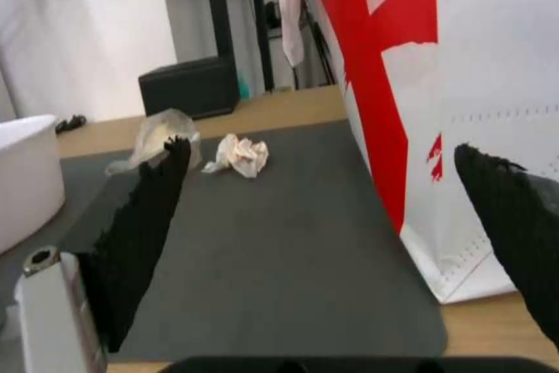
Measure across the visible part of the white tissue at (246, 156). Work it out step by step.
Real span ≈ 7.3 cm
Edge pixels: (216, 153), (266, 159)
Span in the image = √((266 − 216)² + (159 − 153)²) = 50 px
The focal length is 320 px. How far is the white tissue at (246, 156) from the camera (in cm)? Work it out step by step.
Distance from the camera = focal length × real span / span in the image = 320 × 7.3 / 50 = 46.7 cm
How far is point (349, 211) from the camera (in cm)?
33.5
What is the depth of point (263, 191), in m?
0.40
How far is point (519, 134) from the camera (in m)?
0.19
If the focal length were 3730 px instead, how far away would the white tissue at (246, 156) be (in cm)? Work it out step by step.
Distance from the camera = focal length × real span / span in the image = 3730 × 7.3 / 50 = 544.6 cm
